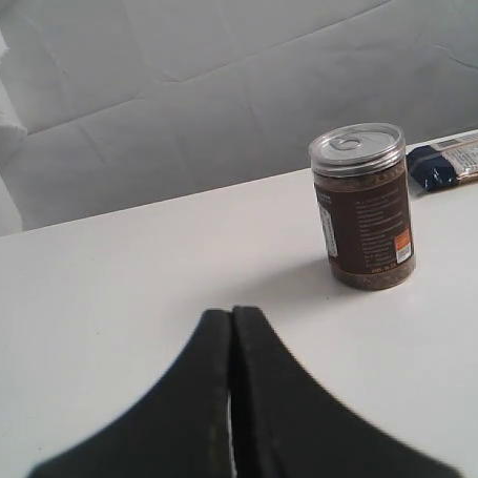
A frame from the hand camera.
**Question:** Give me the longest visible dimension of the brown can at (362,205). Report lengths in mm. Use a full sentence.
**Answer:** In real life, the brown can at (362,205) is about 131 mm long.

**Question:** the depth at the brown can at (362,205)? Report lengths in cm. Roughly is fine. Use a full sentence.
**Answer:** The brown can at (362,205) lies at roughly 38 cm from the camera.

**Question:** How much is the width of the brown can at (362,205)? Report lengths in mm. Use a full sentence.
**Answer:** To grasp the brown can at (362,205), the gripper must open about 66 mm.

